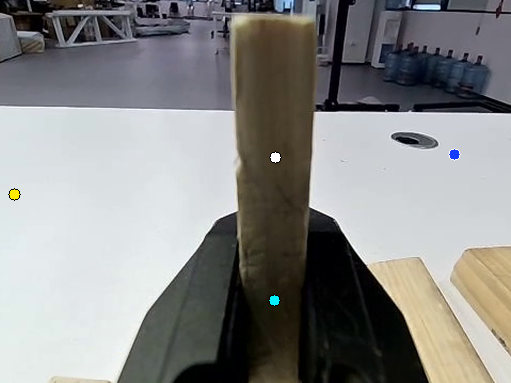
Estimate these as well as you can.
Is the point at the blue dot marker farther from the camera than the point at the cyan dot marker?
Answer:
Yes
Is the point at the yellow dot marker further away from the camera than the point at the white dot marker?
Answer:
Yes
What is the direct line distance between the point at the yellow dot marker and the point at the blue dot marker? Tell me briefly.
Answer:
About 450 millimeters apart.
